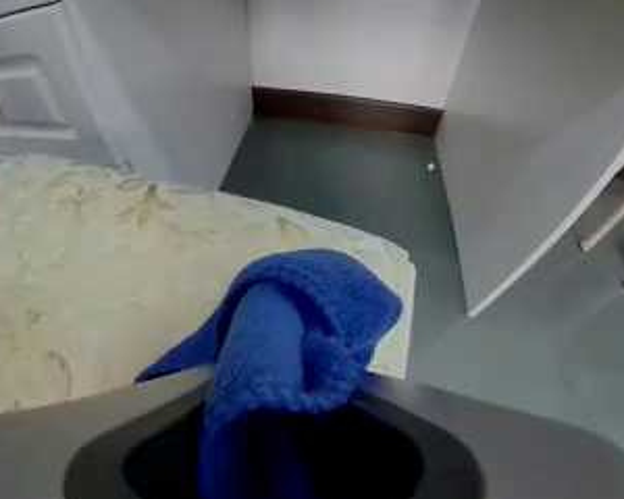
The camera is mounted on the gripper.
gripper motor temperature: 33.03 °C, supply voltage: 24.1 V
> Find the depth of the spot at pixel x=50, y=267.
About 14.0 cm
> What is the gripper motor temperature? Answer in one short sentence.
The gripper motor temperature is 33.03 °C.
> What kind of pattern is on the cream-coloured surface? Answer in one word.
Floral
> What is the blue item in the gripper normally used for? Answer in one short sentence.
It is normally used for wiping or drying things.
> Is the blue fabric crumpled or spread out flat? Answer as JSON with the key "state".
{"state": "crumpled"}
